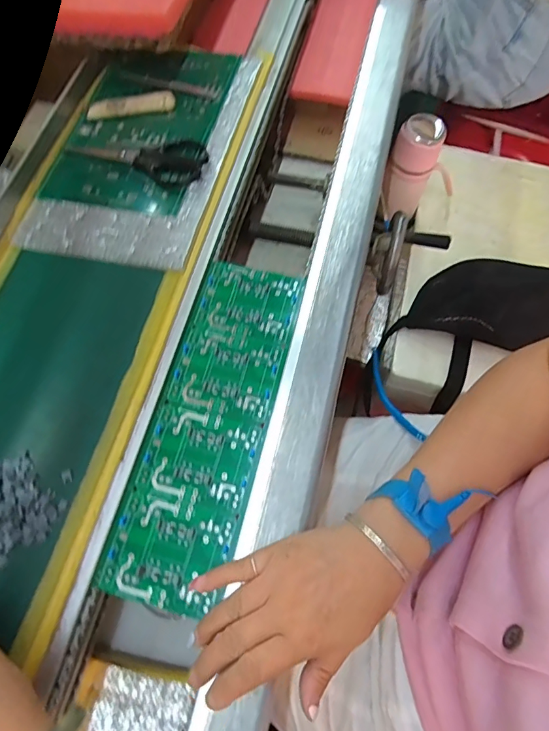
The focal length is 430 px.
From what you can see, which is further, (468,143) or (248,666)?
(468,143)

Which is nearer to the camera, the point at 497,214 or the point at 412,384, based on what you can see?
the point at 412,384

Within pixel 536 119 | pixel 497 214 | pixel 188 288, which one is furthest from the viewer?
pixel 536 119

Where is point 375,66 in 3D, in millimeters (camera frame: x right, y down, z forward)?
(115, -341, 496)

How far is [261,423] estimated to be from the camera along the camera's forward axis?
35.8cm

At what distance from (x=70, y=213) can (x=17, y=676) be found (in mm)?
382

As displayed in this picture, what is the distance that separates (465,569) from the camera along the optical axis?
0.31 m

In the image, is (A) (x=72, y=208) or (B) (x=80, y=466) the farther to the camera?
(A) (x=72, y=208)

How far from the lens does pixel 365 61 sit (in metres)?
0.52

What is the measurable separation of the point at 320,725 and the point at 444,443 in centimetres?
30.3

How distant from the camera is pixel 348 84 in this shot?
0.57 m

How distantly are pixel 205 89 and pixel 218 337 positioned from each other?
0.971 ft

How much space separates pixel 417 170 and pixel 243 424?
0.46 m

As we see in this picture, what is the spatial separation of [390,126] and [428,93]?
1.778 ft

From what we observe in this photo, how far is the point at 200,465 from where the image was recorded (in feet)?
1.13

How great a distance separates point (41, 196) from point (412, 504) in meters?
0.45

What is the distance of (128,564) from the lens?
0.32 metres

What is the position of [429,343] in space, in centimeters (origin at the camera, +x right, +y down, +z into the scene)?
(21.6, -3.0, 60.5)

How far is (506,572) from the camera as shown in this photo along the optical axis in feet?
0.94

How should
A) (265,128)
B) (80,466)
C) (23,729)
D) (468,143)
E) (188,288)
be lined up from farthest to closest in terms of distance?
(468,143), (265,128), (188,288), (80,466), (23,729)

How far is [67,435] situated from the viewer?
34.4 centimetres

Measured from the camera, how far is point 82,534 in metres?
0.32

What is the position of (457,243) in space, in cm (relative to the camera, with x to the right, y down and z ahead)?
(28.0, -18.8, 66.5)
